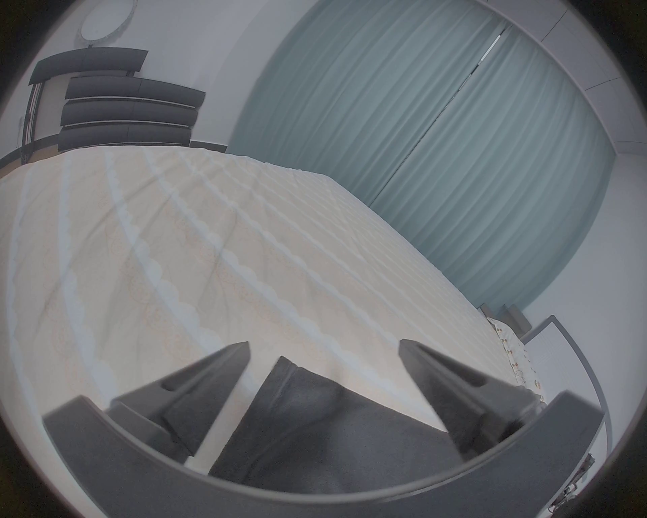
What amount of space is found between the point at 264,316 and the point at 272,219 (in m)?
0.178

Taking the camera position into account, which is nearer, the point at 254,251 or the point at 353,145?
the point at 254,251

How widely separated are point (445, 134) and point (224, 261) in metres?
1.469

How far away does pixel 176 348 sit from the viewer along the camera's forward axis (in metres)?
0.089

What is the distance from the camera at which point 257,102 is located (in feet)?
4.244

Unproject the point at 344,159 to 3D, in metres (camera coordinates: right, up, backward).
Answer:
(0.171, 0.765, -1.226)

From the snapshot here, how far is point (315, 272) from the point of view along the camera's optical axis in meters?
0.240

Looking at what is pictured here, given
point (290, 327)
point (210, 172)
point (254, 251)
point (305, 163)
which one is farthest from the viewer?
point (305, 163)

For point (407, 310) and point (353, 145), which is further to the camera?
point (353, 145)

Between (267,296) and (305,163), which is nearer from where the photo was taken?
(267,296)

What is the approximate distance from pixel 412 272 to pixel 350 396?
49.8cm

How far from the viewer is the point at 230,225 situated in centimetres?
21.2

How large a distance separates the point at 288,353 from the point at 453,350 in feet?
1.247

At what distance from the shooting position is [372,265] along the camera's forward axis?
375 mm

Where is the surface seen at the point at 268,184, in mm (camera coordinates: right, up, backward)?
(-129, 177, -390)

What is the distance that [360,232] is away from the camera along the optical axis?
1.651 ft

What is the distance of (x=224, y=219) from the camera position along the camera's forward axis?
0.698 ft

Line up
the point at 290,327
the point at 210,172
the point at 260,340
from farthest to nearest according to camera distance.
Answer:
the point at 210,172 > the point at 290,327 > the point at 260,340

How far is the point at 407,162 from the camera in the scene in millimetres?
1066

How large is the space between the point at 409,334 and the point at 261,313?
0.239 meters

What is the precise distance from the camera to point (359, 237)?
463mm

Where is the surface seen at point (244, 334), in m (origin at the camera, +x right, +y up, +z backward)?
(-0.063, -0.061, -0.127)

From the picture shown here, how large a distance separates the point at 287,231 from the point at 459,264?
1.410 meters
